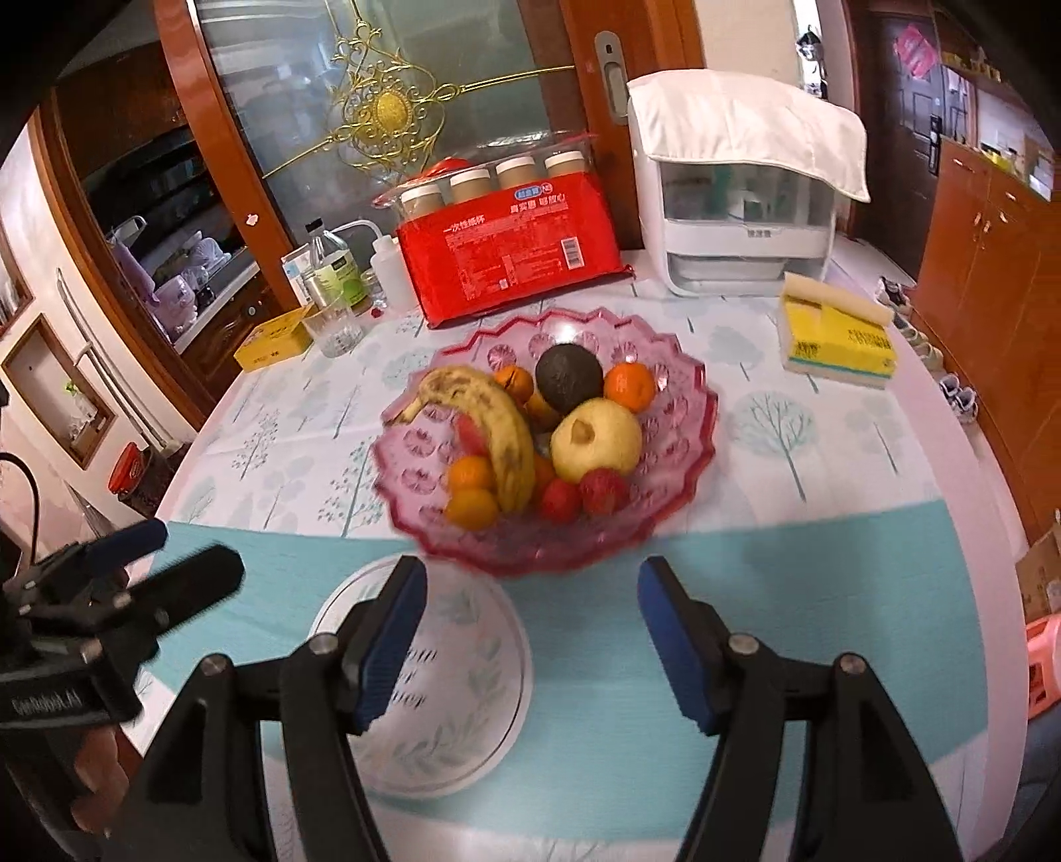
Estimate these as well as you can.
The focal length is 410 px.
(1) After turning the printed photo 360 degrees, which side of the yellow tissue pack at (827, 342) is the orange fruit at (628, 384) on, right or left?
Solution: left
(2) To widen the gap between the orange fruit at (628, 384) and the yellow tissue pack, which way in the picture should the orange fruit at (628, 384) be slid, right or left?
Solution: left
